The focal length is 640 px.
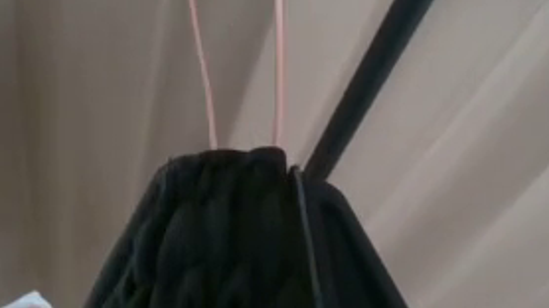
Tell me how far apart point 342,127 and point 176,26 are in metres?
0.369

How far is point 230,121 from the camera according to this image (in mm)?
754

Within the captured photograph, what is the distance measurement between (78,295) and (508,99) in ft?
2.703

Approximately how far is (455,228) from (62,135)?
0.556m

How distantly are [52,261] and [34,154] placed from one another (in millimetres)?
272

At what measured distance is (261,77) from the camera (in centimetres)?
69.8

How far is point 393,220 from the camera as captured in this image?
2.947 ft

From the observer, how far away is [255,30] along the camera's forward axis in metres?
0.664

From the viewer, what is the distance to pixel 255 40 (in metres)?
0.670

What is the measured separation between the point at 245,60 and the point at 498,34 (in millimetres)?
251

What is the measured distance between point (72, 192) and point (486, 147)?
56.8 cm

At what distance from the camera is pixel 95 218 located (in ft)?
3.233

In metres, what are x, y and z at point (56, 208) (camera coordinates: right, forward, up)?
(-0.344, 0.975, -0.085)

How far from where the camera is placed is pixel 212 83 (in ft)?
2.435

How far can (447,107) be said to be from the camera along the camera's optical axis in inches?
28.62

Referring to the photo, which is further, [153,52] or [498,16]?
[153,52]

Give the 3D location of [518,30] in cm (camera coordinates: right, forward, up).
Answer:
(23.1, 64.3, 11.6)

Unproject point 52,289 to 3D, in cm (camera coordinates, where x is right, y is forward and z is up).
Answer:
(-43.2, 118.7, -26.1)

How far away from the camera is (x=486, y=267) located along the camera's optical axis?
99.3cm
